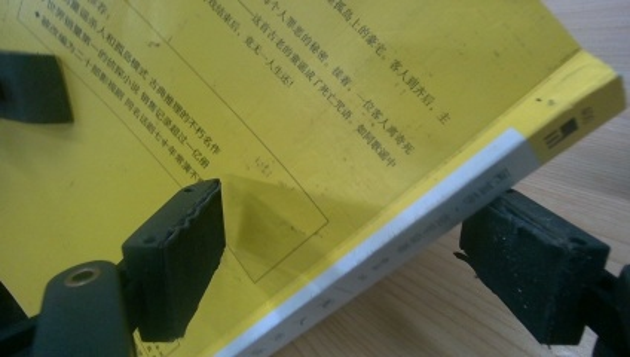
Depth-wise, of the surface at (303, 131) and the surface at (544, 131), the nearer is the surface at (544, 131).
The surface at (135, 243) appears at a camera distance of 0.062 meters.
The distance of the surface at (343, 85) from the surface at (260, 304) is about 0.067 meters.
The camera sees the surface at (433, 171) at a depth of 0.079 meters.
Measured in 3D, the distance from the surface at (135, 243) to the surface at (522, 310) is 0.082 meters.
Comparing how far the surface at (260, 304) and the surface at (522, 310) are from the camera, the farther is the surface at (260, 304).
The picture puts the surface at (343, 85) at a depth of 0.083 meters.
